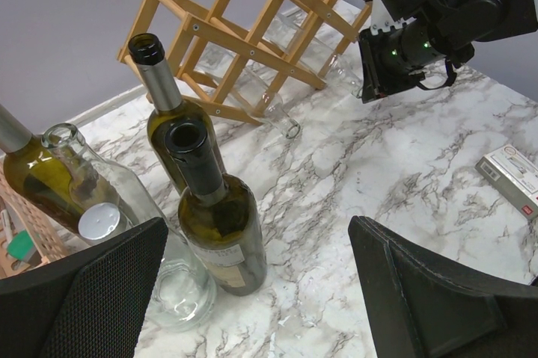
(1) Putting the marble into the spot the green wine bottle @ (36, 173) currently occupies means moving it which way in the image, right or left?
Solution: left
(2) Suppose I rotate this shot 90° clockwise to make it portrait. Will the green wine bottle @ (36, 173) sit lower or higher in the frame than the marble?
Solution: higher
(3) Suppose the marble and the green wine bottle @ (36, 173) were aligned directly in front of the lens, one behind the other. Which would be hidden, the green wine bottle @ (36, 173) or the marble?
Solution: the marble
